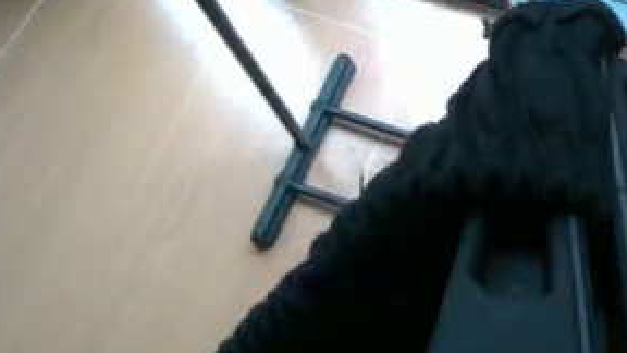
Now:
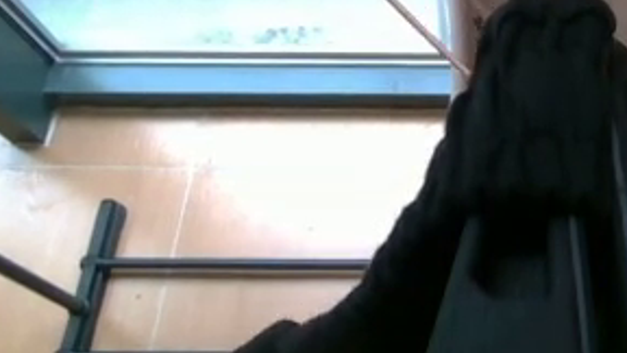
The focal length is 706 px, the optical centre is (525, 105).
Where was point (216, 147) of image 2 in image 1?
[448, 34]
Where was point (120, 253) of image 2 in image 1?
[344, 106]
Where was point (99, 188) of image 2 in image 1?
[337, 42]
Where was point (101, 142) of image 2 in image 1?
[346, 0]
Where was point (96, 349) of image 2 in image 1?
[308, 184]
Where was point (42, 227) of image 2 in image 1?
[284, 62]
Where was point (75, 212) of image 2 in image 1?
[313, 57]
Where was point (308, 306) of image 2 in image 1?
hidden
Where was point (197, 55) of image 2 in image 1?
out of view
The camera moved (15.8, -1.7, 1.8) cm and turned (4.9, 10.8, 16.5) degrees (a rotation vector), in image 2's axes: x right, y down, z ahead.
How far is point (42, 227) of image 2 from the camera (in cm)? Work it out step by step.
Match in image 1: (284, 62)
Lens distortion: too large to triangulate
Depth by eye ≈ 123.9 cm
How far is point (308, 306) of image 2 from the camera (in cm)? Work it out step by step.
Match in image 1: hidden, so can't triangulate
Depth by eye ≈ 118.4 cm
